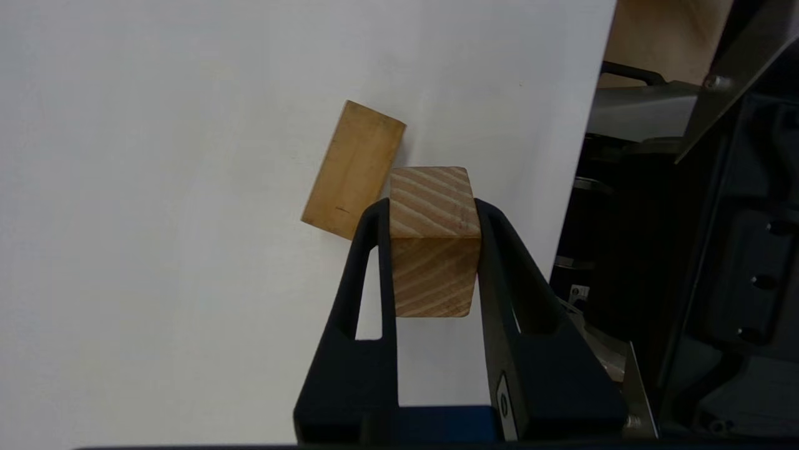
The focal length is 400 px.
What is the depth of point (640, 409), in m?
0.266
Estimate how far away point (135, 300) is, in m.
0.221
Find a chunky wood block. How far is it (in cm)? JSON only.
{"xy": [434, 240], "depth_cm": 11.2}
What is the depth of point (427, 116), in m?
0.229
